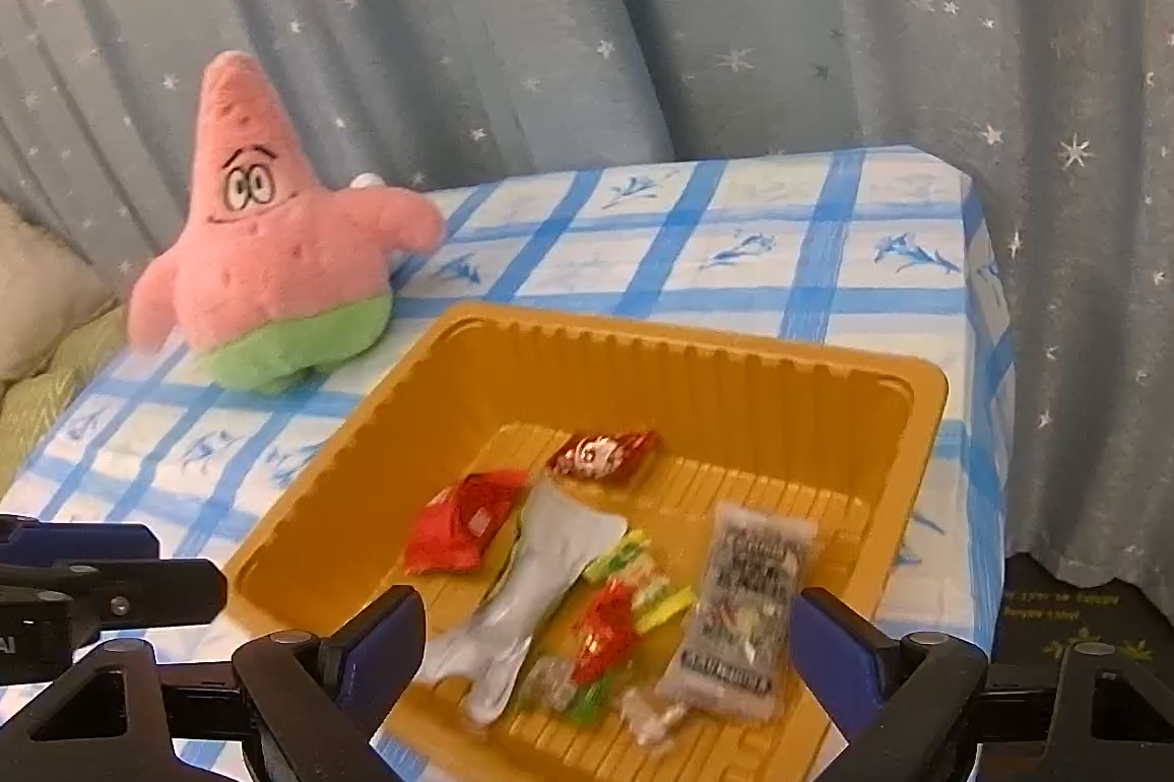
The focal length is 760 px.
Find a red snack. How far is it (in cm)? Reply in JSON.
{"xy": [454, 529], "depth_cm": 35.8}
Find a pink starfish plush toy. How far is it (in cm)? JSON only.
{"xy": [273, 281], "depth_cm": 46.8}
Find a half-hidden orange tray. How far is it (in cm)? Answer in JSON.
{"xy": [814, 433], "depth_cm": 32.4}
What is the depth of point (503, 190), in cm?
71.9
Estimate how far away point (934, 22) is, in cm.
52.1
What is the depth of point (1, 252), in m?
1.085
